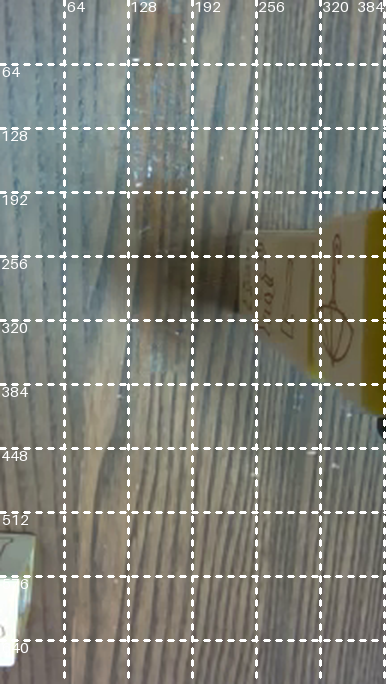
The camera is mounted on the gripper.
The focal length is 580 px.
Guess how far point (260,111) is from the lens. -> approximately 194 mm
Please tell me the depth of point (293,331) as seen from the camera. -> approximately 129 mm
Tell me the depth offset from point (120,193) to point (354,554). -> approximately 34 mm
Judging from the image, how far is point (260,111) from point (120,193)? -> approximately 56 mm
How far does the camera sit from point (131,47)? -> approximately 187 mm
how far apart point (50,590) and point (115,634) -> approximately 30 mm
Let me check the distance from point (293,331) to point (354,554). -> approximately 138 mm
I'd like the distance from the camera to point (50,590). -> approximately 223 mm
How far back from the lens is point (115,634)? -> approximately 229 mm
